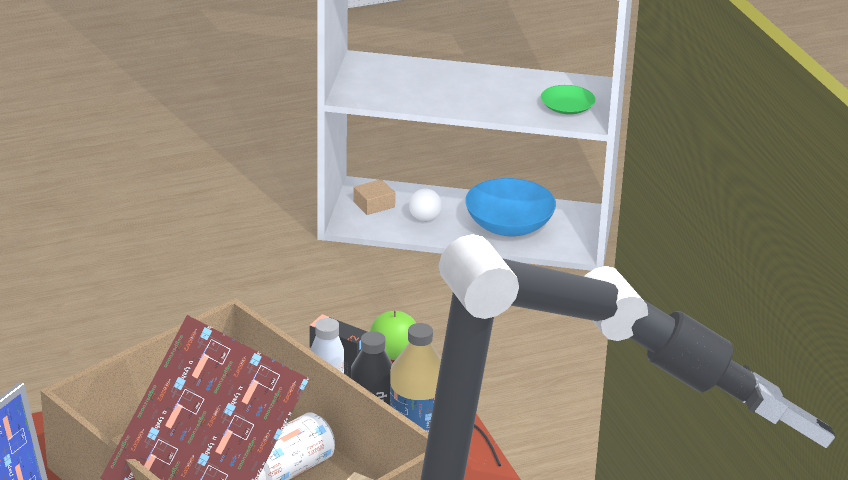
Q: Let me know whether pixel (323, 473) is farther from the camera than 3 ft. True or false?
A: true
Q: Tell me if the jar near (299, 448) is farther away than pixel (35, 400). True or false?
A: false
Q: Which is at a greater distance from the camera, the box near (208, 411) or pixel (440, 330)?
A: pixel (440, 330)
